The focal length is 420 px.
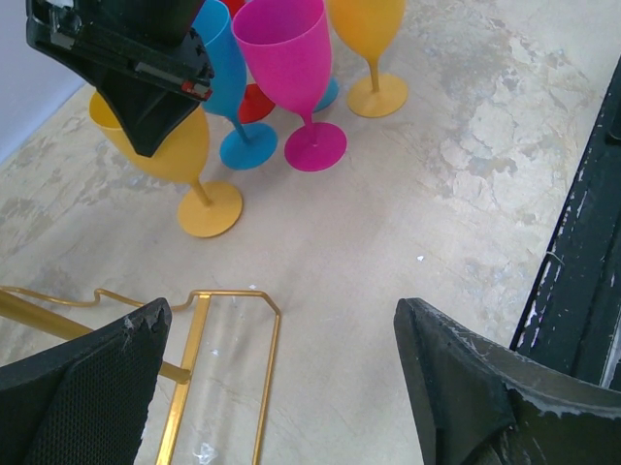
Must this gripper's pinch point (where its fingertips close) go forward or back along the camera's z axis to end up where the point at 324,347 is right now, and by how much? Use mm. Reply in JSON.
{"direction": "forward", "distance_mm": 221}

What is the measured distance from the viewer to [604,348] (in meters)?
0.315

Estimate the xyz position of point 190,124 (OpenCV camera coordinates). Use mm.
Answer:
(-103, -93, 358)

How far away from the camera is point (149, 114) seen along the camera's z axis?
296 millimetres

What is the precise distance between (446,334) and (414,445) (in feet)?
0.816

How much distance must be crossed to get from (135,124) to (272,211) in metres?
0.189

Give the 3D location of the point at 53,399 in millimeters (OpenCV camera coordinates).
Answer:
(-50, 33, 81)

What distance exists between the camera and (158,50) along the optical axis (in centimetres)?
23.6

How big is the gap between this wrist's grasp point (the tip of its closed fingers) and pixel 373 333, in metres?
0.235

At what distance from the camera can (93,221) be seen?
1.675 feet

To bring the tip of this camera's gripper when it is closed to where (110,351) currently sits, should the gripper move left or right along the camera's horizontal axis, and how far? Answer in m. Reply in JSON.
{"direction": "left", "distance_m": 0.043}

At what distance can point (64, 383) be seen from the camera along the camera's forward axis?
0.084 m

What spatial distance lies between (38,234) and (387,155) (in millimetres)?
440

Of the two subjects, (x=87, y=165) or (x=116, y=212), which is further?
(x=87, y=165)

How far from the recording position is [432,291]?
1.227 feet

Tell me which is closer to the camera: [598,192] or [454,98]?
[598,192]

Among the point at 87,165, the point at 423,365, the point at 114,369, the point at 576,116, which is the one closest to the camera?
the point at 114,369

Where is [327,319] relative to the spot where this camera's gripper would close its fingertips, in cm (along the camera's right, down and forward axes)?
(2.3, 5.3, 23.4)

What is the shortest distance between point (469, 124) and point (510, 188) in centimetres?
9.5

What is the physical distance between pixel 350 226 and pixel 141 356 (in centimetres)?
32.2

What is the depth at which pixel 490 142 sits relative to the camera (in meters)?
0.444

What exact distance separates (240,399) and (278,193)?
22.0cm

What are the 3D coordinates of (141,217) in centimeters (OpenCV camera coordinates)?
(-20.1, -1.8, 49.6)

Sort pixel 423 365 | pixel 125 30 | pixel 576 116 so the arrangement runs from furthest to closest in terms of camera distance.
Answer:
pixel 576 116 → pixel 125 30 → pixel 423 365

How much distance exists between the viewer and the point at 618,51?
1.542 feet

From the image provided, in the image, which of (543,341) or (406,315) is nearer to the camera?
(406,315)

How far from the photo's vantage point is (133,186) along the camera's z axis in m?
0.526
